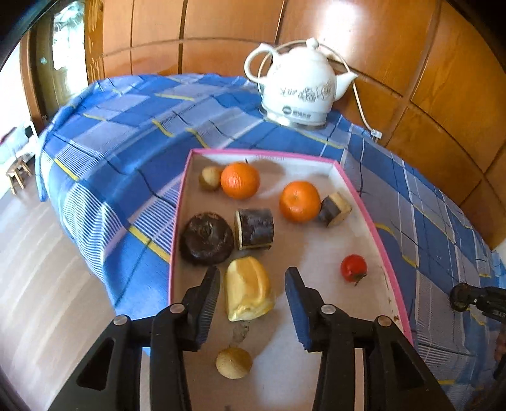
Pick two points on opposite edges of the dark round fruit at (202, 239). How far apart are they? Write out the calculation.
Actual span ~ 4.3 cm
Edges: (180, 239), (234, 239)
Span in the image = 234 - 180 = 54 px
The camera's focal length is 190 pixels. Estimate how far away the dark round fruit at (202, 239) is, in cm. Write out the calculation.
Depth = focal length * actual span / span in the image = 190 * 4.3 / 54 = 15.1 cm
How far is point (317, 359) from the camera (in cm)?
11.9
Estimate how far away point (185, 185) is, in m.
0.177
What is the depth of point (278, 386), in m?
0.104
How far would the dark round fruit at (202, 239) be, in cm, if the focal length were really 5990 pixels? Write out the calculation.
Depth = focal length * actual span / span in the image = 5990 * 4.3 / 54 = 477.0 cm
